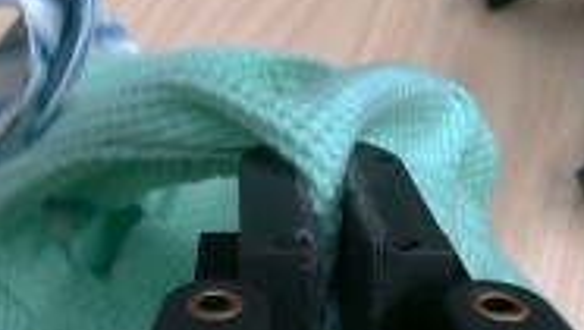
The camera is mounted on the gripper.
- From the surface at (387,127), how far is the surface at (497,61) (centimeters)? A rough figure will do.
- Best guess: 18 centimeters.
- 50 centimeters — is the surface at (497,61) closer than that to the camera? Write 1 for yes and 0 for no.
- 1
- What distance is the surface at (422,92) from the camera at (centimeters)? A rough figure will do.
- The surface at (422,92) sits about 11 centimeters away.
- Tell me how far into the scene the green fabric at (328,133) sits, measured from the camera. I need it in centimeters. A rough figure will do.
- I'd estimate 10 centimeters.
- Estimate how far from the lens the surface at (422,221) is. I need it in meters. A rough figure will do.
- 0.08 meters, roughly.
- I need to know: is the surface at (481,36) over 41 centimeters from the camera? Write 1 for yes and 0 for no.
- 0
